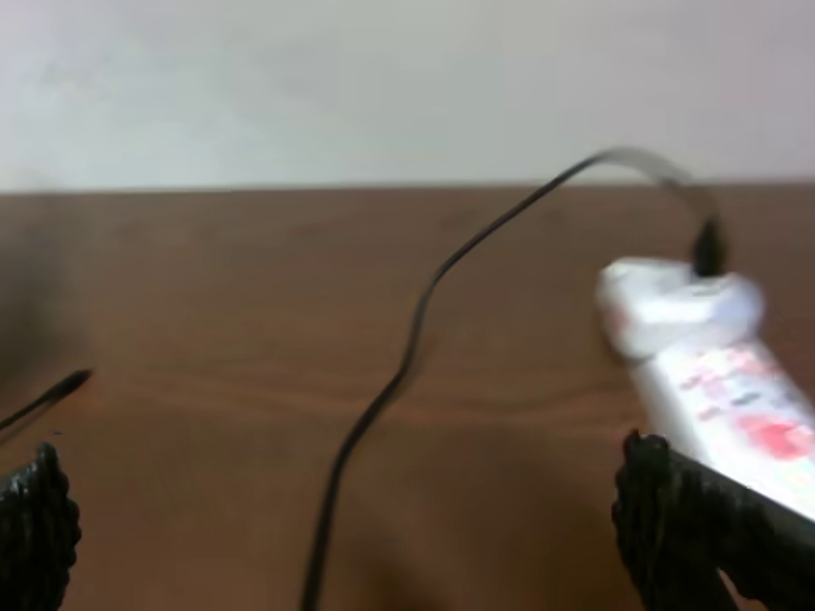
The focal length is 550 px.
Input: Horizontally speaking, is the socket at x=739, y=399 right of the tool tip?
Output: yep
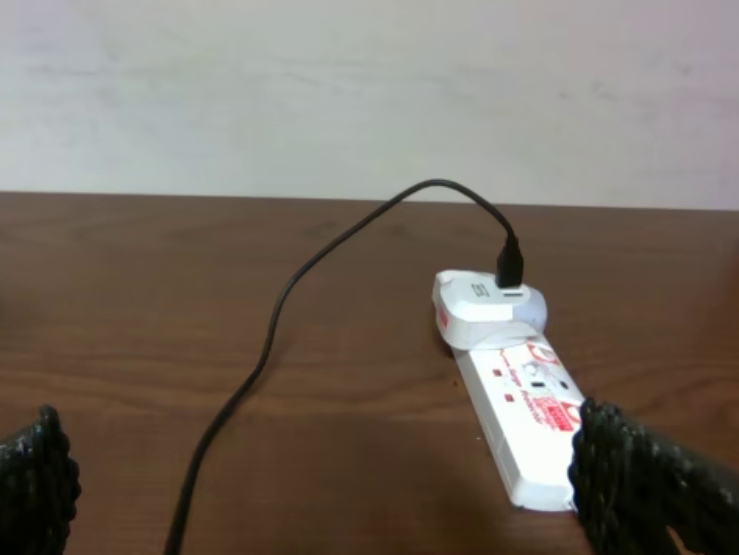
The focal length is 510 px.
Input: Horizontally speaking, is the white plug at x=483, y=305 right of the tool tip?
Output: yep
